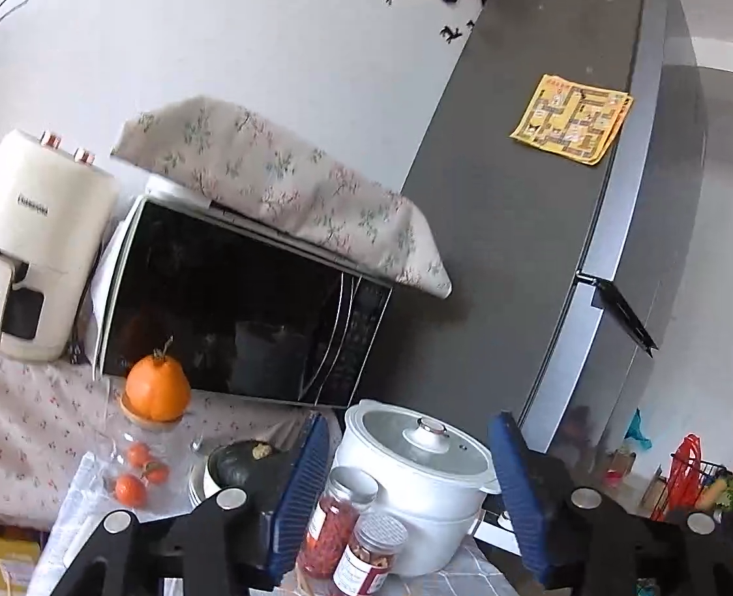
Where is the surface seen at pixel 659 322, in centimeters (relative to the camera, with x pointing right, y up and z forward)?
(85.2, -6.0, 94.9)

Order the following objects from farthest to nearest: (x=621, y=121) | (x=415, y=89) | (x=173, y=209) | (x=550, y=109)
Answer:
(x=415, y=89)
(x=550, y=109)
(x=621, y=121)
(x=173, y=209)

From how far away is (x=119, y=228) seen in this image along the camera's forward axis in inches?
18.09

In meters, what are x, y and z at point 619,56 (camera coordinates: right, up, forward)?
(0.521, 0.538, 0.624)

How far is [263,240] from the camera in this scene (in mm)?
532

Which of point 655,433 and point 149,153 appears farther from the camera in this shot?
point 655,433

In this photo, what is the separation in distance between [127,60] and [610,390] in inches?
47.87

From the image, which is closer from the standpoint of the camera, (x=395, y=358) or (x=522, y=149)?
(x=522, y=149)

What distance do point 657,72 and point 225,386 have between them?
97.8 cm

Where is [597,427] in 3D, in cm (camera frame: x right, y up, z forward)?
(52.0, -29.1, 77.0)

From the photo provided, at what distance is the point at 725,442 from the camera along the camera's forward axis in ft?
5.341

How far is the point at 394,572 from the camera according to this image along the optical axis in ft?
1.384

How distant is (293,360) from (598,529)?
58.2 centimetres

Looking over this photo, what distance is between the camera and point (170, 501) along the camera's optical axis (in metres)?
0.418

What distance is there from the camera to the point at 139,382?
14.91 inches

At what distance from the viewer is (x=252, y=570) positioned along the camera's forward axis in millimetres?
63

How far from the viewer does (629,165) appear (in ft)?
1.907

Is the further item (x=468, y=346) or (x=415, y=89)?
(x=415, y=89)

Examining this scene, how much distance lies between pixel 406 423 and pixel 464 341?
0.860ft

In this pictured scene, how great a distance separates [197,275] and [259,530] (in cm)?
46.9

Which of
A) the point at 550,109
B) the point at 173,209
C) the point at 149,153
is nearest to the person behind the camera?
the point at 149,153

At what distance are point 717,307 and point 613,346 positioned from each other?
2183 mm

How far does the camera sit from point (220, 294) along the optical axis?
51.7cm
